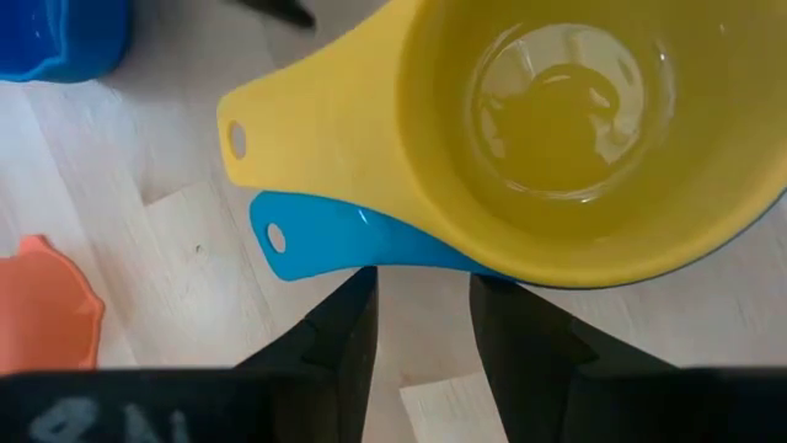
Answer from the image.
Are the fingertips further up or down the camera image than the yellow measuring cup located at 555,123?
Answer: Down.
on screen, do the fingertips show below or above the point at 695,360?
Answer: Above.
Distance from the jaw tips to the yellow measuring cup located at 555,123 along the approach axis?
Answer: About 15 millimeters.
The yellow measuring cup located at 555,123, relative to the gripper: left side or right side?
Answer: Right.
